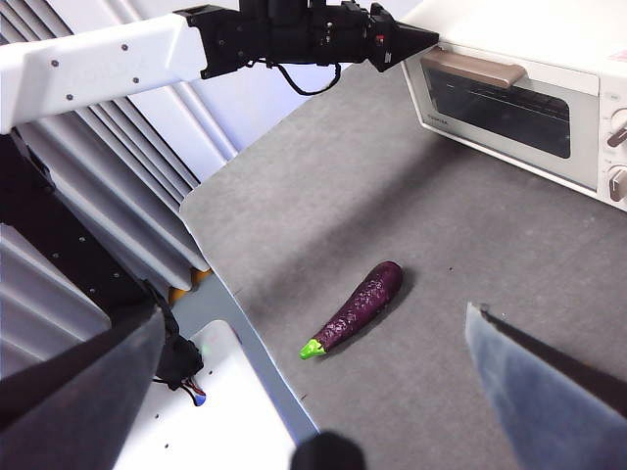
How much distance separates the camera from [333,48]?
49.2 centimetres

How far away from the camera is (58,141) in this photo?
54.80 inches

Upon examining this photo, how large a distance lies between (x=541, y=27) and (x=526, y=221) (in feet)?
0.752

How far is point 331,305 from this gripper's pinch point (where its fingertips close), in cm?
48.4

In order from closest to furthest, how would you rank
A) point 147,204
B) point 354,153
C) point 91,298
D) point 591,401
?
point 591,401 → point 91,298 → point 354,153 → point 147,204

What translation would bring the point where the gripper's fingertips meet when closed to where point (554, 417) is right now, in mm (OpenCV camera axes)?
(50, 13, -39)

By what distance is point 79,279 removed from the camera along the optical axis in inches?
19.56

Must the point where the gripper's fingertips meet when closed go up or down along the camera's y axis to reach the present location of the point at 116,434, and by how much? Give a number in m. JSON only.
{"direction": "down", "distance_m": 0.021}

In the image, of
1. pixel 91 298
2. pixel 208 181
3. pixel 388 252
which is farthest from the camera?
pixel 208 181

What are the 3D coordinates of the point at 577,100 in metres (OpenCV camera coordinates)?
(0.251, -0.131, 0.435)

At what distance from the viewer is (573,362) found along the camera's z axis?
0.098m

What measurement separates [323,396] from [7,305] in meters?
1.441

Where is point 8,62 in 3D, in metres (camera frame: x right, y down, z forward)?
(-0.248, -0.136, 0.350)

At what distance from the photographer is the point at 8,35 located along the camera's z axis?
1.150 meters

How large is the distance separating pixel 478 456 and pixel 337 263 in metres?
0.309

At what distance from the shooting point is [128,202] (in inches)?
62.95

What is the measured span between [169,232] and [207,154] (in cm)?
36.8

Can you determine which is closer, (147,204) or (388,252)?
(388,252)

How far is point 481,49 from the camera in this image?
0.488m

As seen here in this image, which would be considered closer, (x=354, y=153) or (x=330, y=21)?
(x=330, y=21)

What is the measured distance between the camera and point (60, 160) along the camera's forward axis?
56.13 inches

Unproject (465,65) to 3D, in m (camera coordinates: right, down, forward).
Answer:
(0.163, -0.191, 0.502)

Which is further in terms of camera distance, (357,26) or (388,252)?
(388,252)

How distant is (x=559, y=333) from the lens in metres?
0.471

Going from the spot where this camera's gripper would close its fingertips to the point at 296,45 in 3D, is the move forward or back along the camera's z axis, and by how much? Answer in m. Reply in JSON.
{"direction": "forward", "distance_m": 0.336}

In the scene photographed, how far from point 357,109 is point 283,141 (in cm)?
16.3

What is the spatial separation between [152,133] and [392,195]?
1.080 m
